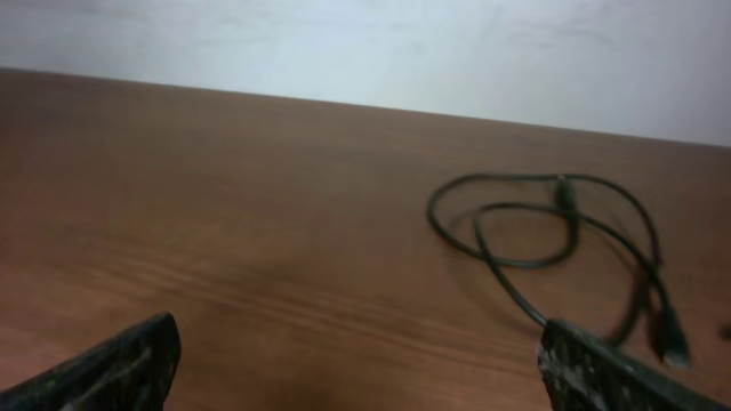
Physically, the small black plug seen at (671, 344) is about 1.5 inches in length.
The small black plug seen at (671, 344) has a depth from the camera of 9.9 inches.
